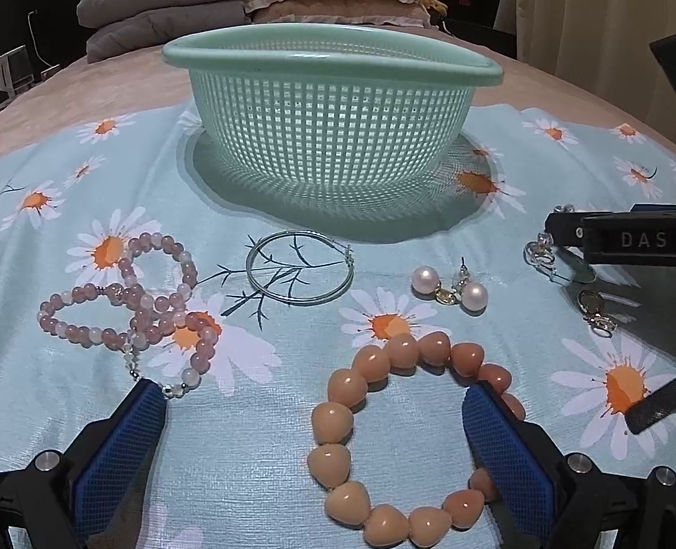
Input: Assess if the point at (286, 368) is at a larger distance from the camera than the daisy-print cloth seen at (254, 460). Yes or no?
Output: yes
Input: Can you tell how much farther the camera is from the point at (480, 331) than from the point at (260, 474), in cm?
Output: Just about 4.4 cm.
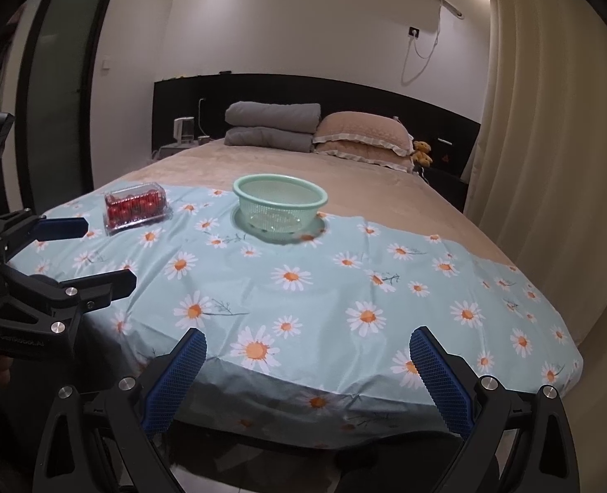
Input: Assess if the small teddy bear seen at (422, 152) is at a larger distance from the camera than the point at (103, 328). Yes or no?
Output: yes
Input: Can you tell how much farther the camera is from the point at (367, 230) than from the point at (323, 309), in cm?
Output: Just about 23.6 cm.
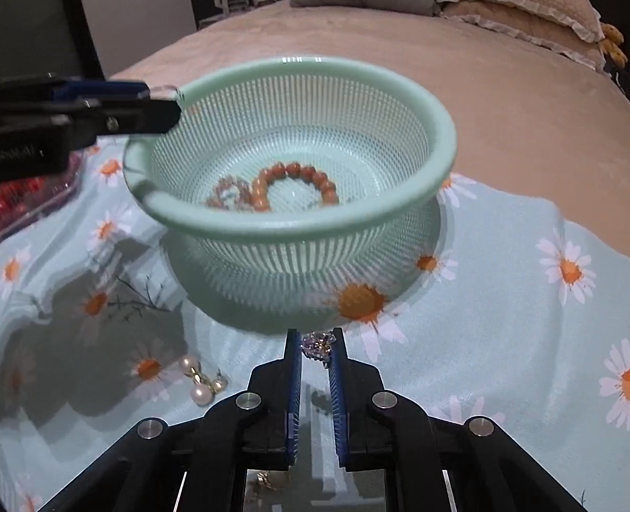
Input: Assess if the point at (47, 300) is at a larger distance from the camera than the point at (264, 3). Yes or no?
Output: no
